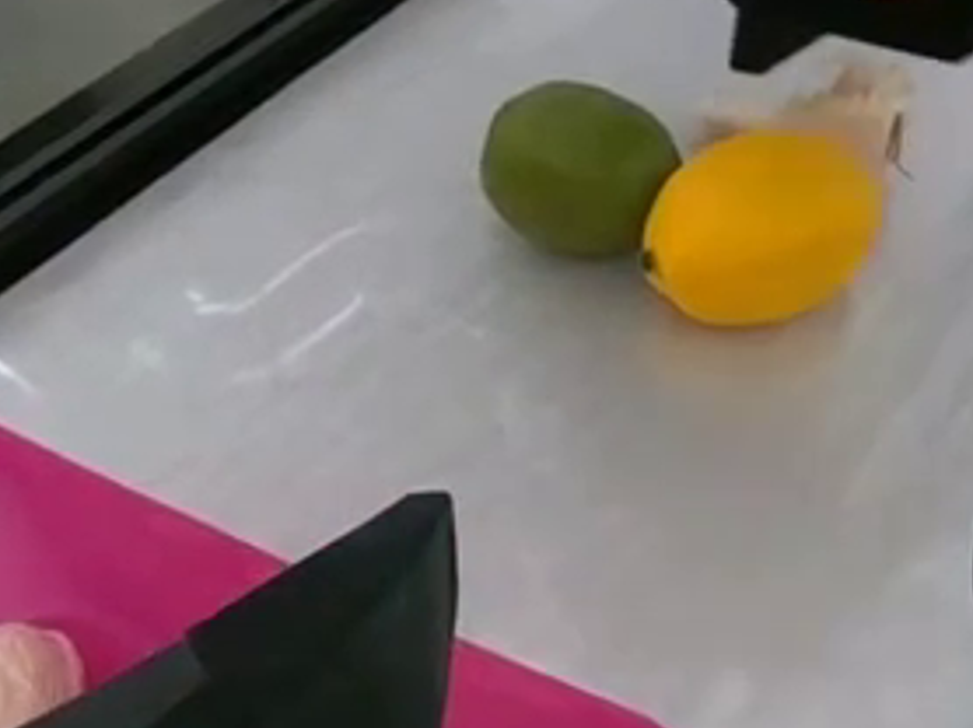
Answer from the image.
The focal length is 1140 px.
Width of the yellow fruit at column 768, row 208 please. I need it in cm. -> 6.4
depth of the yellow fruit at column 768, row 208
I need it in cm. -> 30.7
